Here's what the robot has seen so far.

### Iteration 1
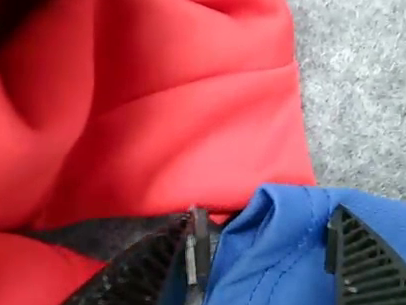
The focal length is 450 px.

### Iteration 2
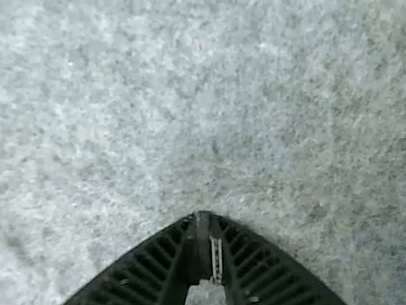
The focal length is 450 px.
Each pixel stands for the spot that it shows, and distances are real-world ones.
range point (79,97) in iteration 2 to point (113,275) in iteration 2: 1.6 inches
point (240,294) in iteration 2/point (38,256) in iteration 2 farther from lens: point (38,256) in iteration 2
